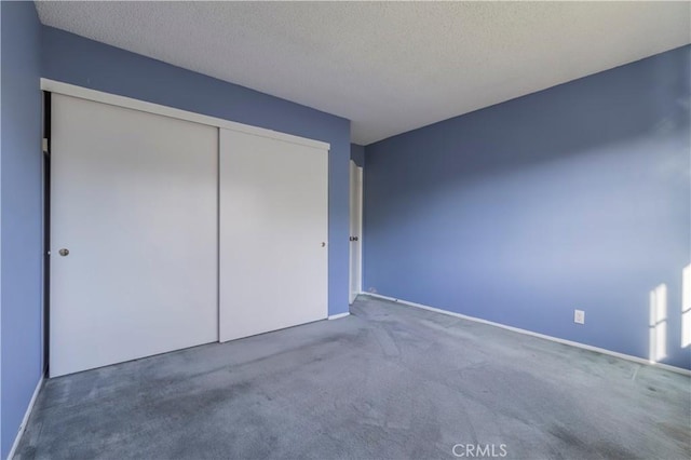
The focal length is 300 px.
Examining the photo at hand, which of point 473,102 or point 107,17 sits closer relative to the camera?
point 107,17

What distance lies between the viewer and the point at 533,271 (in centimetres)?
314

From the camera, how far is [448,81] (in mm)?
2902

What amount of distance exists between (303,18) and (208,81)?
4.18 feet

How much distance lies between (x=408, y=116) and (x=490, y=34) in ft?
5.38

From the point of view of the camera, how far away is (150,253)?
99.7 inches

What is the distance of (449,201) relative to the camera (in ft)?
12.8

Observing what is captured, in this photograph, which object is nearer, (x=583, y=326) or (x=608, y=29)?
(x=608, y=29)

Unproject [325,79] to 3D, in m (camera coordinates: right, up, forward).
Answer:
(-0.19, 1.44, 2.87)

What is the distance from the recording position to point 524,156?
3.22 metres

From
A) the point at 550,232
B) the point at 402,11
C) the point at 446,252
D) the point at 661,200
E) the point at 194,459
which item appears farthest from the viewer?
the point at 446,252

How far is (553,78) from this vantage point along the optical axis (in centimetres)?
283

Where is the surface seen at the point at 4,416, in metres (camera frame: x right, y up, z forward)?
(-1.50, -0.82, 1.32)

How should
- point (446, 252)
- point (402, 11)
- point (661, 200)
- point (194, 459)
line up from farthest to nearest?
point (446, 252)
point (661, 200)
point (402, 11)
point (194, 459)

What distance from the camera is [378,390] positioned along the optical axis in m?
2.05

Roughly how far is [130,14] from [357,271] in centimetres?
407

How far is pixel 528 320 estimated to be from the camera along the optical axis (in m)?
3.17

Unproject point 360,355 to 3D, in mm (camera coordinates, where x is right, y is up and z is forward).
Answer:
(127, -1097, 2621)

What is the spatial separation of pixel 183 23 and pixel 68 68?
3.10 ft

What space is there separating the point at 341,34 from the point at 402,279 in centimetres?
327

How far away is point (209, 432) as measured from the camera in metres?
1.62

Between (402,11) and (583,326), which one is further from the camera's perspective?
(583,326)

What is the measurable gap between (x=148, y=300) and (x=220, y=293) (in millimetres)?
581
